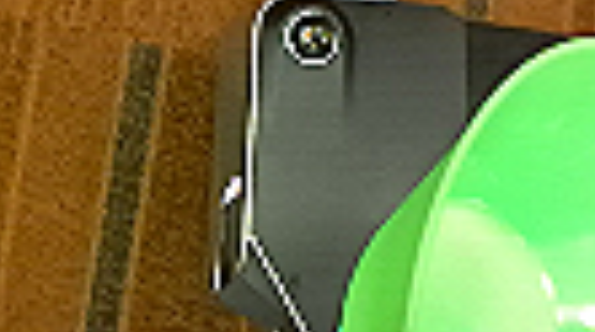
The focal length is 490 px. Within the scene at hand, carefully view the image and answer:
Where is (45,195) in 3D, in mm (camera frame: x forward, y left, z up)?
(677, 357, -42)

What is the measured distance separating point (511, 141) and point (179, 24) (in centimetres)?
64.4

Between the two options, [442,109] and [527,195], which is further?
[442,109]

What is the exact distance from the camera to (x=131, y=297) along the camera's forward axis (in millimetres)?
702

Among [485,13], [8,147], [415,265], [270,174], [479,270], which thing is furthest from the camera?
[485,13]

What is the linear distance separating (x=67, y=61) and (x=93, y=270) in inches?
11.89

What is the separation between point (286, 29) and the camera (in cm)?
46.7

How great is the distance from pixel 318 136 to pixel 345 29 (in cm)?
11.1

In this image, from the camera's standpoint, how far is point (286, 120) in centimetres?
46.0

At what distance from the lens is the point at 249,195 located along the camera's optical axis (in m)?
0.442

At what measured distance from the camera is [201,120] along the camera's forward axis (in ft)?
2.385

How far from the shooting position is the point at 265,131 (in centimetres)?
45.5

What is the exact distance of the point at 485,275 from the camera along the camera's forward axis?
174 mm

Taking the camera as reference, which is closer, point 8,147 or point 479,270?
point 479,270

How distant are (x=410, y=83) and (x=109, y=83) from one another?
43.7cm

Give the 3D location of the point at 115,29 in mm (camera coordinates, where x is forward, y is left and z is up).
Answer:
(701, 264, 198)

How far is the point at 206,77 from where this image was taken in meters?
0.729
